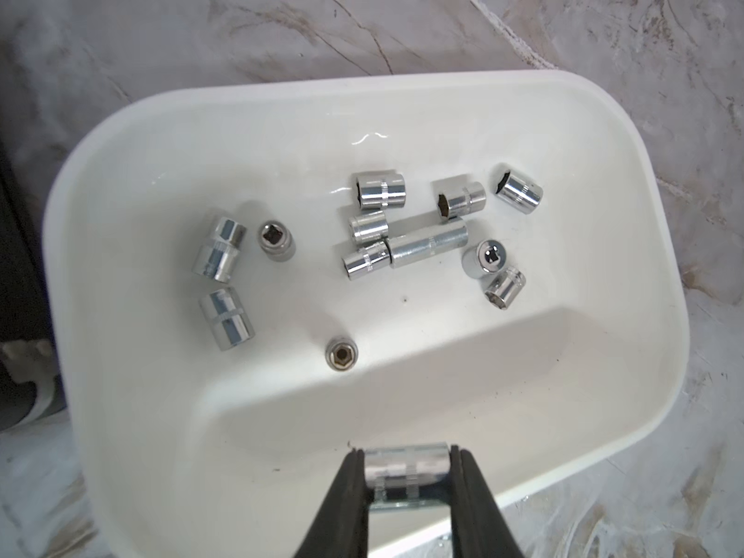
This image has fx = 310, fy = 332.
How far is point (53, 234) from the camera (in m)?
0.097
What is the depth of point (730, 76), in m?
0.267
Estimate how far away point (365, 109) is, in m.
0.130
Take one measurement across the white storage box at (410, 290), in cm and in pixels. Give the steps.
Actual size ≈ 24.1 cm
Opposite edges: (60, 356), (671, 242)
Apparent size = √((671 - 60)² + (356 - 242)²) = 622 px
